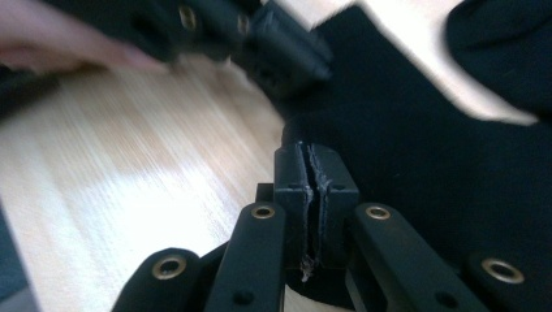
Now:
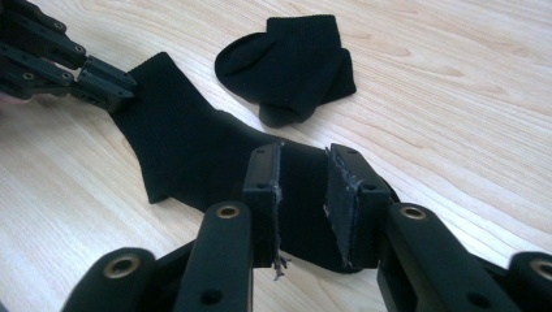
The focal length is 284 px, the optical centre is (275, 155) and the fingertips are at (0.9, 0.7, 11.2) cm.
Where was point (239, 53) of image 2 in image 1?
[499, 11]
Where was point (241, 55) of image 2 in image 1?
[504, 14]
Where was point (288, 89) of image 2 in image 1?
out of view
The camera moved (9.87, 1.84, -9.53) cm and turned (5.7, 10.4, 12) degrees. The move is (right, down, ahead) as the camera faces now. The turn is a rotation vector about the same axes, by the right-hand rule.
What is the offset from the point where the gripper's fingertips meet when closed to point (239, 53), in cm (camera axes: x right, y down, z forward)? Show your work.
Same point in image 1: (499, 11)
Lens distortion: small
Without the rotation = (499, 11) rotated by (-5.7, -10.4, -12) degrees = (392, 26)
Parallax in x = 392 - 239 = 153 px
Pixels from centre = 392 - 275 = 117 px
Depth = (focal length * move right - pixels from centre * move ahead) / parallax = (284 * 9.87 - 117 * (-9.53)) / 153 = (2803.08 - (-1115.01)) / 153 = 3918.09 / 153 = 25.6 cm
Right of the camera = (x - centre x) * depth / focal length = (239 - 275) * 25.6 / 284 = -3.2 cm
Down from the camera = (y - centre y) * depth / focal length = (53 - 155) * 25.6 / 284 = -9.2 cm
From the fingertips = (right, down, depth) - fingertips = (-3.2, -9.2, 25.6) - (0.9, 0.7, 11.2) = (-4.1, -9.9, 14.4) cm
Between the fingers? no
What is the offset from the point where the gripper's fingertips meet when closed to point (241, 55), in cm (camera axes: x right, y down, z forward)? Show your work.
Same point in image 1: (504, 14)
Lens distortion: small
Without the rotation = (504, 14) rotated by (-5.7, -10.4, -12) degrees = (396, 28)
Parallax in x = 396 - 241 = 155 px
Pixels from centre = 396 - 275 = 121 px
Depth = (focal length * move right - pixels from centre * move ahead) / parallax = (284 * 9.87 - 121 * (-9.53)) / 155 = (2803.08 - (-1153.13)) / 155 = 3956.21 / 155 = 25.5 cm
Right of the camera = (x - centre x) * depth / focal length = (241 - 275) * 25.5 / 284 = -3.1 cm
Down from the camera = (y - centre y) * depth / focal length = (55 - 155) * 25.5 / 284 = -9.0 cm
From the fingertips = (right, down, depth) - fingertips = (-3.1, -9.0, 25.5) - (0.9, 0.7, 11.2) = (-4.0, -9.7, 14.3) cm
Between the fingers? no
